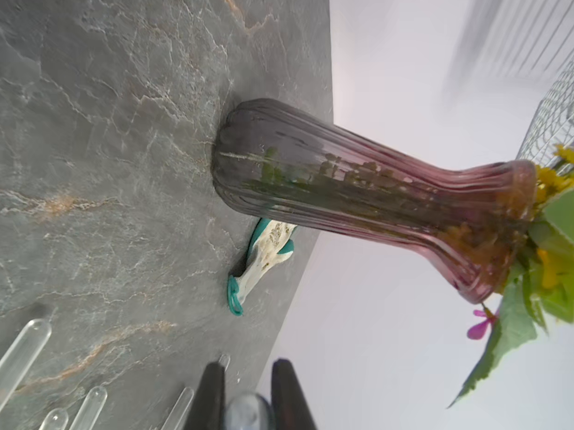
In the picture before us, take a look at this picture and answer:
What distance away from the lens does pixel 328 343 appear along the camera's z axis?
788mm

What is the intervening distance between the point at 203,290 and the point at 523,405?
0.736 metres

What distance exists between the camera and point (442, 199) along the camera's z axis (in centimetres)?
22.5

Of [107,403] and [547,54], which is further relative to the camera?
[547,54]

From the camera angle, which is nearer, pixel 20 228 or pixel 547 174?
pixel 20 228

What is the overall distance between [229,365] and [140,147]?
0.403 meters

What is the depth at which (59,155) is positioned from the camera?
0.137 meters

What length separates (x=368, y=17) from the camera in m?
0.445

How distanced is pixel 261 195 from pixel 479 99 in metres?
0.418

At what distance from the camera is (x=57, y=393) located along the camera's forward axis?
183mm

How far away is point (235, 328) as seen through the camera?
46.2cm

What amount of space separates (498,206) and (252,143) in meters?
0.165

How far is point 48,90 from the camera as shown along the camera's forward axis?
12.4 centimetres

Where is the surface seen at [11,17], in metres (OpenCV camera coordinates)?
(-0.106, -0.072, 0.103)

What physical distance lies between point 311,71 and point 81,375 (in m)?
0.391

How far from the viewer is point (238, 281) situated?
0.372 metres

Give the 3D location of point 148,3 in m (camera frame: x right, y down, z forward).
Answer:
(-0.076, -0.109, 0.158)

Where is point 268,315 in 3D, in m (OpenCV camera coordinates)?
(-0.039, 0.180, 0.610)

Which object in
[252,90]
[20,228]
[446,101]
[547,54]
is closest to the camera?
[20,228]

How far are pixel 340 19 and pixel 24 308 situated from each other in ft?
1.583

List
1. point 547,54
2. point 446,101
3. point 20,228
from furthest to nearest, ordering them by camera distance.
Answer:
point 446,101, point 547,54, point 20,228

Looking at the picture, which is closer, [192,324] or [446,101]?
[192,324]

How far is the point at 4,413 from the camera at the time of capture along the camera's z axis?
15.2 cm
